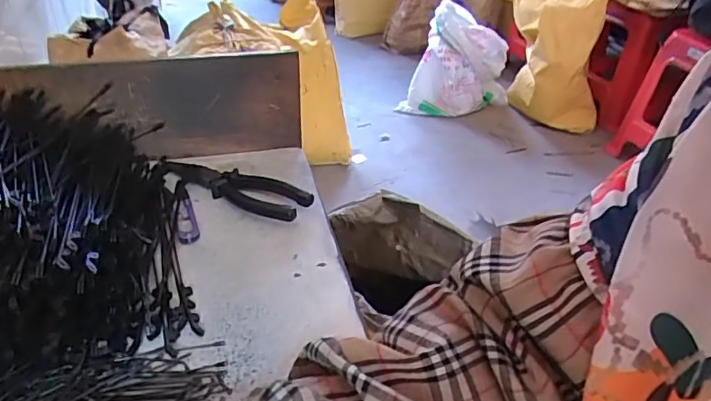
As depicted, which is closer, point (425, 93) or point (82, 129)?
point (82, 129)

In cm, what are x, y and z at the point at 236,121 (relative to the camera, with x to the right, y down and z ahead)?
(-13.5, -8.9, 61.3)

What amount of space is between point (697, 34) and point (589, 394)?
2.198 m

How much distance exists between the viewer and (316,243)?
481 millimetres

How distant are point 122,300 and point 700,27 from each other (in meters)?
2.232

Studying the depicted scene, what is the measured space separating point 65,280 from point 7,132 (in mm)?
197

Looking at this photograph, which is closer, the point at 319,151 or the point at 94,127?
the point at 94,127

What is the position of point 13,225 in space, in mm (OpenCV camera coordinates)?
(-243, 18, 380)

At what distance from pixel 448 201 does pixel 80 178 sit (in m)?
1.575

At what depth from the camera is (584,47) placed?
95.66 inches

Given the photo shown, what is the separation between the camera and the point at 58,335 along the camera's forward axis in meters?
0.359

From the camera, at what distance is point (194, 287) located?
17.07 inches

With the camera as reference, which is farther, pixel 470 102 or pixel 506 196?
pixel 470 102

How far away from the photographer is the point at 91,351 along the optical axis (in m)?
0.360

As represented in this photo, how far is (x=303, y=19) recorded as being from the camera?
234.0cm

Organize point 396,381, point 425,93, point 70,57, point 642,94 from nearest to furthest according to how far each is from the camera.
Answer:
point 396,381, point 70,57, point 642,94, point 425,93

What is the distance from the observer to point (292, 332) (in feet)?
1.309

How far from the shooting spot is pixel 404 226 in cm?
88.2

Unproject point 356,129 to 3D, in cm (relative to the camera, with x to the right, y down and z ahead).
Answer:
(0.4, -31.4, 239.2)

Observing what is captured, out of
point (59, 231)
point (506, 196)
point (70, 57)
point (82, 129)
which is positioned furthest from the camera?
point (506, 196)

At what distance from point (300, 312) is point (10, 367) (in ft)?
0.645

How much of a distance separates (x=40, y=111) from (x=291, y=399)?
0.432 meters

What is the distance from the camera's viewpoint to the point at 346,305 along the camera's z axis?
1.382ft
